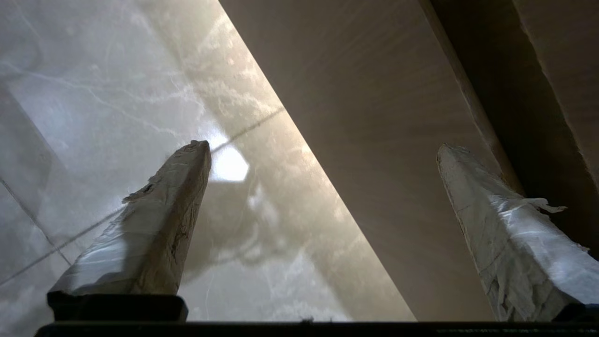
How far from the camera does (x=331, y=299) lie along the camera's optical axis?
0.57 meters

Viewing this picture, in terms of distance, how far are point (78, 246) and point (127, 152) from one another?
16.6cm

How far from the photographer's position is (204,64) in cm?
50.3

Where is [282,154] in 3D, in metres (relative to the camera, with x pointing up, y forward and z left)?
(0.029, 0.534, 0.035)

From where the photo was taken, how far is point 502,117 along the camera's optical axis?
138 mm

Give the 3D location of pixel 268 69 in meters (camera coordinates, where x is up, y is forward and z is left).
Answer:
(0.108, 0.323, 0.036)

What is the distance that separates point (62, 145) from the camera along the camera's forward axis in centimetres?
46.2

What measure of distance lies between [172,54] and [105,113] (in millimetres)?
140

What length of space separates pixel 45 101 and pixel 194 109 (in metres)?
0.22

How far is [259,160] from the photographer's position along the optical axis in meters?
0.53

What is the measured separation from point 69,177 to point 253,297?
355 millimetres

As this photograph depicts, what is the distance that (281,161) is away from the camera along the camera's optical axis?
53.4cm

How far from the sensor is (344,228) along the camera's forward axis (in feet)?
1.86

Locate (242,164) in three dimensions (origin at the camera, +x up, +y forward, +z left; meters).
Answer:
(0.011, 0.520, 0.102)

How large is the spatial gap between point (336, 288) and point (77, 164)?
0.48m

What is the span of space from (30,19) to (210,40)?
258 millimetres

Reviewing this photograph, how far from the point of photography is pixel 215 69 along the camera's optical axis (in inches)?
19.96

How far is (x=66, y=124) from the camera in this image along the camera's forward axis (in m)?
0.46
